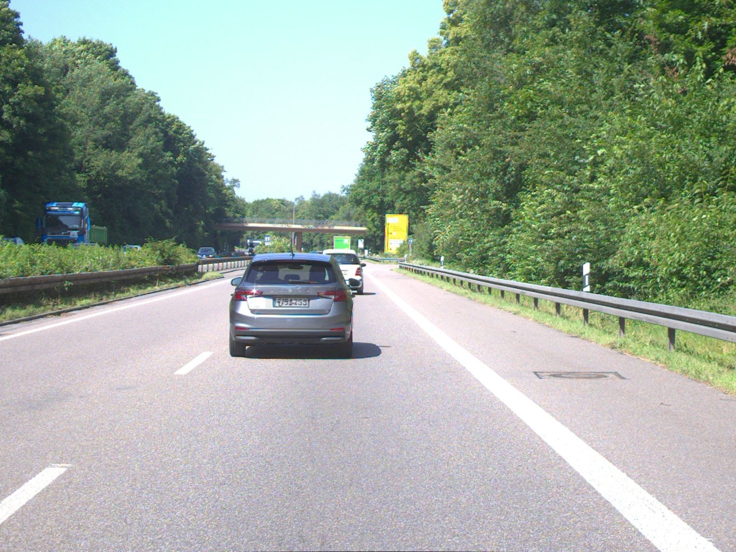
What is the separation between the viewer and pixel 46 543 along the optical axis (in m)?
8.07

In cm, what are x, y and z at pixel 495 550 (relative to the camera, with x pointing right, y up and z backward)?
(65, -139, -805)

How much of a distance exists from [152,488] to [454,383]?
27.8 feet

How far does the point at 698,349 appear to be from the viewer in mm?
23371

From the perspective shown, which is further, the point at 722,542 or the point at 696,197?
the point at 696,197

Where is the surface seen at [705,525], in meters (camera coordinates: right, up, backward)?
(1.90, -1.39, -8.87)

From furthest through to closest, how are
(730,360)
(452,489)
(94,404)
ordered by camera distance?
(730,360) > (94,404) > (452,489)

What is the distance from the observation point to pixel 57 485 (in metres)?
10.1

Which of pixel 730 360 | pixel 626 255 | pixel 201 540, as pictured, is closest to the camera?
pixel 201 540

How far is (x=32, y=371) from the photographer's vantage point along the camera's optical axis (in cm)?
1887

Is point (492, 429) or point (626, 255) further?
point (626, 255)

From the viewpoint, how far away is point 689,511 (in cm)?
923

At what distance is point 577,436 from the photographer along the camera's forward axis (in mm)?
12975

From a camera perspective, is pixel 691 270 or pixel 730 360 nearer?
pixel 730 360

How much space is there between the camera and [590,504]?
9552 millimetres

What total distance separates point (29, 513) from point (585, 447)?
4.82 metres

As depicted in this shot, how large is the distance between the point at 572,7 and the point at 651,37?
9.94 feet

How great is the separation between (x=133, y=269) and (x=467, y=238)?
25.3m

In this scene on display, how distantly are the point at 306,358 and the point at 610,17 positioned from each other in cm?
3023

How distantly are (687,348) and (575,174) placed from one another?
18537 millimetres

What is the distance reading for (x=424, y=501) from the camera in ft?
31.7

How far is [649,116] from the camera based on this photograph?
124 feet

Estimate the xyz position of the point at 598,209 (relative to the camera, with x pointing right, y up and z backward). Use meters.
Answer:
(5.68, 1.62, -38.85)
